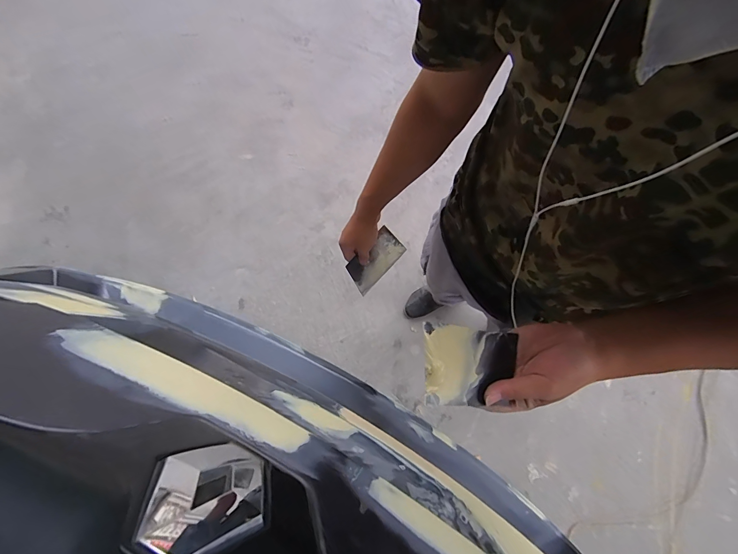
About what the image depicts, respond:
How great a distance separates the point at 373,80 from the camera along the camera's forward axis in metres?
1.519

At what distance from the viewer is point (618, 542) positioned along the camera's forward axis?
1.152m

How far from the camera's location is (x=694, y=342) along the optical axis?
345 millimetres

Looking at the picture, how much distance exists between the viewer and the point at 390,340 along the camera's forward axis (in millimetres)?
1372

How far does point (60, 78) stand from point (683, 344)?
2.128 m

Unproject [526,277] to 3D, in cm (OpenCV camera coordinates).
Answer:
(18.3, 0.1, 41.9)

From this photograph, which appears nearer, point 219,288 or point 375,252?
point 375,252

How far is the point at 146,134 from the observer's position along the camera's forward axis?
1475mm

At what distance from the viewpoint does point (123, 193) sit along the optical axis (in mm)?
1467

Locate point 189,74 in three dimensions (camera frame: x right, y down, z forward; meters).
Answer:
(-0.761, -0.861, 1.531)

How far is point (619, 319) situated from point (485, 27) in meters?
0.303

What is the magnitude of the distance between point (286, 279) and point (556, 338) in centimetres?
114.8

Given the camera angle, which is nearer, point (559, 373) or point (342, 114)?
point (559, 373)

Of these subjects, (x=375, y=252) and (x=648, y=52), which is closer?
(x=648, y=52)

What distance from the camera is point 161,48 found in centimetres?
153.6

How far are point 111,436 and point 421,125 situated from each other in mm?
482

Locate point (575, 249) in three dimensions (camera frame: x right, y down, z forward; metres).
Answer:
(0.187, -0.025, 0.327)

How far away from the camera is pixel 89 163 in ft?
4.818

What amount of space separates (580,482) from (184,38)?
7.611 ft

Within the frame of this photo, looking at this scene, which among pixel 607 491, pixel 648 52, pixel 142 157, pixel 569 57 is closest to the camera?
pixel 648 52

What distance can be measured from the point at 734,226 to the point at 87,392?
520mm

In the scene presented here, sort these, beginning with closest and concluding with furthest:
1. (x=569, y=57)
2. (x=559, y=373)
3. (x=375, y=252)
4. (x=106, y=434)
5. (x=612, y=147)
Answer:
1. (x=569, y=57)
2. (x=612, y=147)
3. (x=106, y=434)
4. (x=559, y=373)
5. (x=375, y=252)

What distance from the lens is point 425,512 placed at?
1.343 ft
